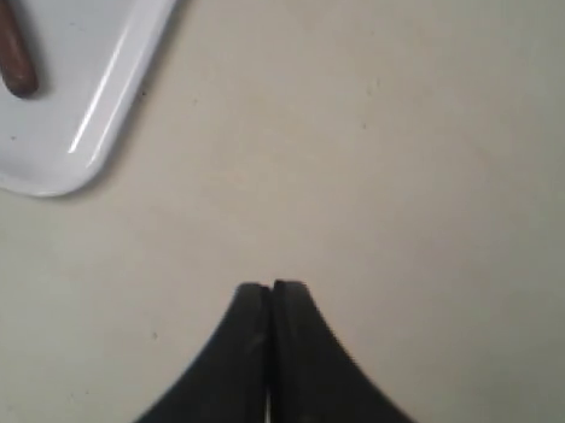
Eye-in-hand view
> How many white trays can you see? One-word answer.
One
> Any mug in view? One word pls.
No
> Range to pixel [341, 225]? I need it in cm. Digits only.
38.9
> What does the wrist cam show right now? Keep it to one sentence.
A dark gripper points over a mostly bare pale surface, with part of a white tray holding a dark brown elongated object in the top-left corner.
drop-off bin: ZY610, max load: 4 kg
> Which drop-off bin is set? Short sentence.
The drop-off bin is ZY610.
